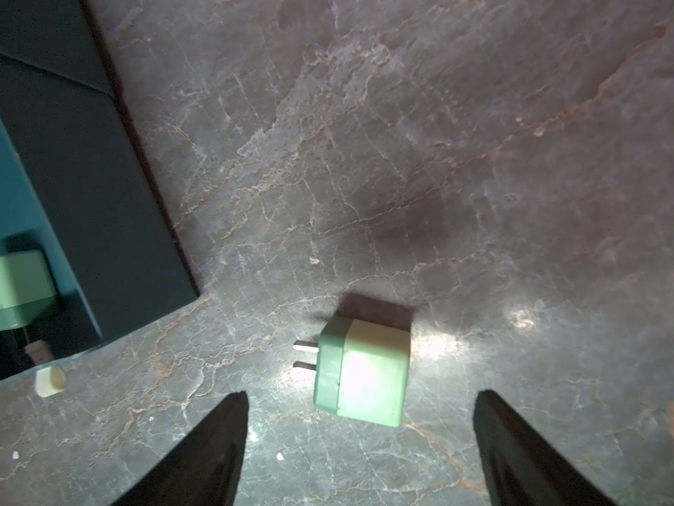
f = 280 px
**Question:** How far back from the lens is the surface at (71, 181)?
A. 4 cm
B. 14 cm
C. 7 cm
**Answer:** B.

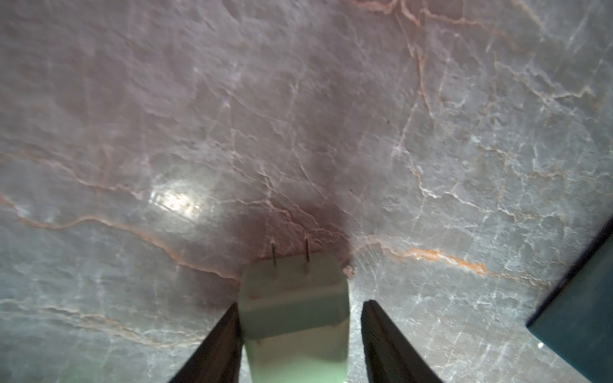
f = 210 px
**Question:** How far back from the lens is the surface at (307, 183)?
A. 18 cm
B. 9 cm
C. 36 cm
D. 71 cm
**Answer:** B.

